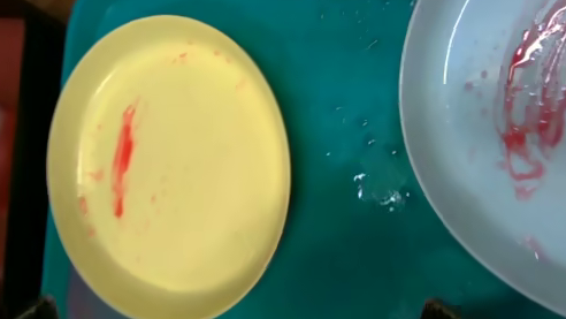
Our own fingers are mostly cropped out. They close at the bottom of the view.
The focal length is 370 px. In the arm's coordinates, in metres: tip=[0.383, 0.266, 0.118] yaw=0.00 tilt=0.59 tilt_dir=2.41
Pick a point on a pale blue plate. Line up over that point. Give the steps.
Pale blue plate: at (517, 123)
Where the gripper would land: (335, 235)
Offset right in the image ~ 0.075 m
Offset up in the image ~ 0.055 m
Image right, in the arm's axes = (cos(yaw), sin(yaw)) = (cos(0.00), sin(0.00)) = (1.000, 0.000)
Image up, in the arm's axes = (-sin(yaw), cos(yaw)) = (0.000, 1.000)
Move = offset right * image right + offset up * image up = 0.075 * (1.000, 0.000) + 0.055 * (0.000, 1.000) = (0.075, 0.055) m
Target = tip + move = (0.383, 0.266) + (0.075, 0.055) = (0.458, 0.321) m
Distance to move = sqrt(0.075**2 + 0.055**2) = 0.093 m
Lined up already (within 0.02 m)? 0.093 >= 0.02, so no
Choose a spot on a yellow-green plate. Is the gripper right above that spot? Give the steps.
Yellow-green plate: at (169, 171)
Where the gripper would land: (335, 235)
Offset right in the image ~ -0.108 m
Offset up in the image ~ 0.033 m
Image right, in the arm's axes = (cos(yaw), sin(yaw)) = (cos(0.00), sin(0.00)) = (1.000, 0.000)
Image up, in the arm's axes = (-sin(yaw), cos(yaw)) = (0.000, 1.000)
Move = offset right * image right + offset up * image up = -0.108 * (1.000, 0.000) + 0.033 * (0.000, 1.000) = (-0.108, 0.033) m
Target = tip + move = (0.383, 0.266) + (-0.108, 0.033) = (0.275, 0.299) m
Distance to move = sqrt((-0.108)**2 + 0.033**2) = 0.113 m
Lined up (within 0.02 m)? 0.113 >= 0.02, so no
